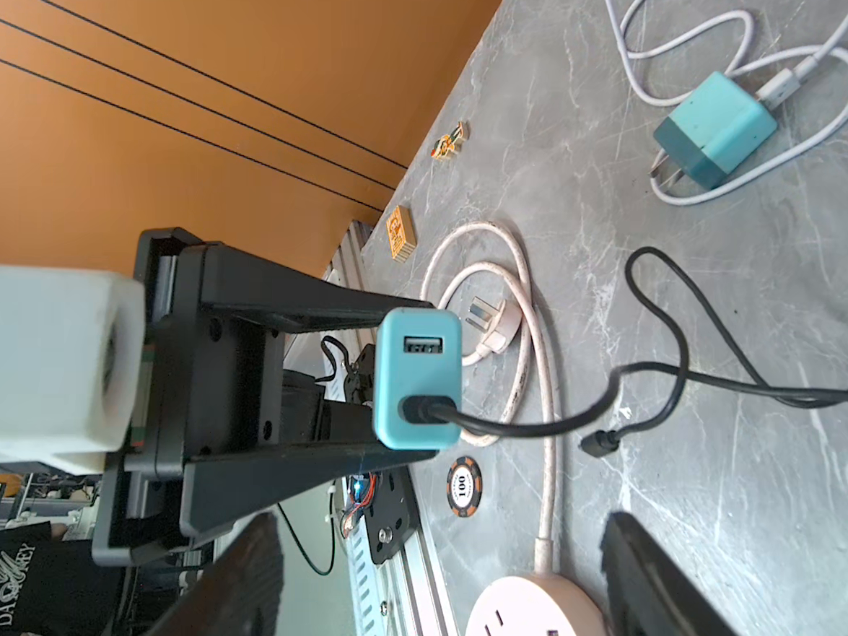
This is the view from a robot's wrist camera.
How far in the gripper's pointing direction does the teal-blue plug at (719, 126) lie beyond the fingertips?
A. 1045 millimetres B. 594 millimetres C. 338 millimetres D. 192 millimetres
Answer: D.
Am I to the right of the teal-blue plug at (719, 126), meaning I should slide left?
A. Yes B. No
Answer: B.
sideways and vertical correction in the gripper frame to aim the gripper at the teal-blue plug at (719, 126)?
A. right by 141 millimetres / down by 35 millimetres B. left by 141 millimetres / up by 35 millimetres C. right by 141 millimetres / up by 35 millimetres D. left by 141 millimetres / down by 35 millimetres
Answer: C.
